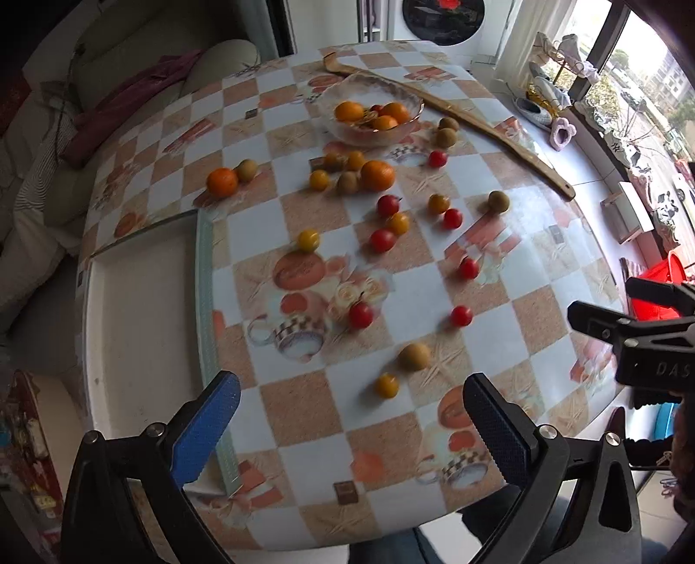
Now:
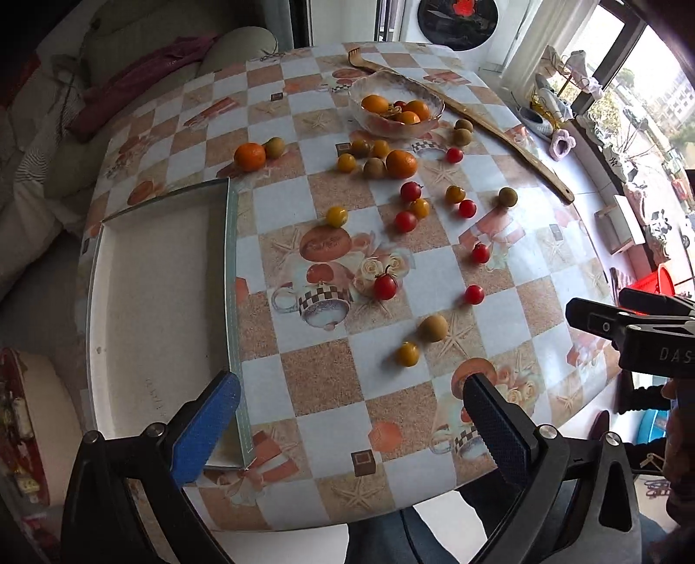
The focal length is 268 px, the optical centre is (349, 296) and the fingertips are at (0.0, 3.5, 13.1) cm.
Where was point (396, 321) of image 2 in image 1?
[374, 350]
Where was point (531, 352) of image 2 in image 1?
[529, 372]
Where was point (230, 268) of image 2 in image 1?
[203, 303]
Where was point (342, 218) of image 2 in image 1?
[314, 242]
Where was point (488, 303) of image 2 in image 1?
[478, 324]
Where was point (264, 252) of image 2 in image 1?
[239, 283]
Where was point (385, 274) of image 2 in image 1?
[360, 302]
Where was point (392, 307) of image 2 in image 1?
[370, 335]
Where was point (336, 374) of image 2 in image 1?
[314, 406]
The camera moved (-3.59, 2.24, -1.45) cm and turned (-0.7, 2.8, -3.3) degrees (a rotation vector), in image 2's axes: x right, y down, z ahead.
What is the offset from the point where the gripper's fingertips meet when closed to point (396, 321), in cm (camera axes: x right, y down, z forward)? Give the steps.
In image 1: (374, 350)
Lens distortion: small
Corrected for the turn = (374, 350) rotated by (0.7, -2.8, 3.3) degrees = (358, 347)
Shift in x = 358 - 396 = -38 px
Pixels from centre = 358 - 349 = 9 px
Depth = (focal length * move right - pixels from centre * move ahead) / shift = (268 * (-3.59) - 9 * (-1.45)) / (-38) = (-962.12 - (-13.05)) / (-38) = -949.07 / (-38) = 25.0 cm
Right of the camera = (x - centre x) * depth / focal length = (396 - 349) * 25.0 / 268 = 4.4 cm
Down from the camera = (y - centre y) * depth / focal length = (321 - 296) * 25.0 / 268 = 2.3 cm
Offset = (right, down, depth) - fingertips = (4.4, 2.3, 25.0) - (0.0, 3.5, 13.1) = (4.4, -1.2, 11.9) cm
Is that point where the fingertips would close? no
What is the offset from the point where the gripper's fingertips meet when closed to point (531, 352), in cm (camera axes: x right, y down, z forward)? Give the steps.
In image 1: (529, 372)
Lens distortion: too large to triangulate
Depth: about 24.4 cm
Right of the camera: about 20.1 cm
Down from the camera: about 6.2 cm
Offset = (right, down, depth) - fingertips = (20.1, 6.2, 24.4) - (0.0, 3.5, 13.1) = (20.1, 2.7, 11.3) cm
Is that point where the fingertips would close? no
